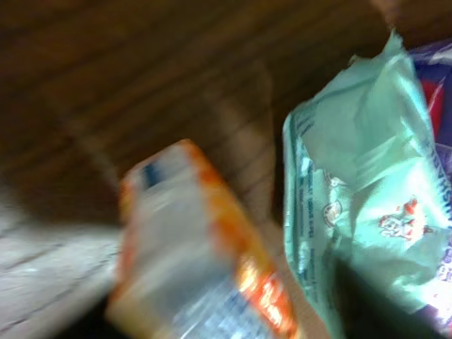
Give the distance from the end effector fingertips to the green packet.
Around 4.8 centimeters
